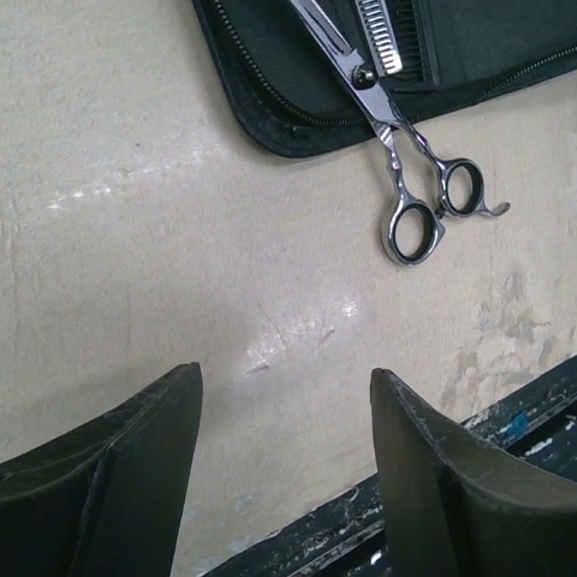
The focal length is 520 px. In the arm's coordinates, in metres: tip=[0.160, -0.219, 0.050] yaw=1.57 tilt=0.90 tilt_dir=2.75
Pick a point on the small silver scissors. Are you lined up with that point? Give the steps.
Small silver scissors: at (358, 77)
Where the gripper would land, going straight down: (237, 356)
Error right in the picture ≈ 0.041 m
Error up in the picture ≈ 0.103 m
Picture right, in the arm's axes = (cos(yaw), sin(yaw)) = (cos(1.57), sin(1.57)) = (0.001, 1.000)
Picture up, in the arm's axes = (-sin(yaw), cos(yaw)) = (-1.000, 0.001)
Move = error right × picture right + error up × picture up = 0.041 × (0.001, 1.000) + 0.103 × (-1.000, 0.001) = (-0.103, 0.041) m
New position = tip + move = (0.160, -0.219) + (-0.103, 0.041) = (0.057, -0.178) m
Distance to move = √((-0.103)² + 0.041²) = 0.111 m
Lined up (within 0.02 m)? 0.111 ≥ 0.02, so no
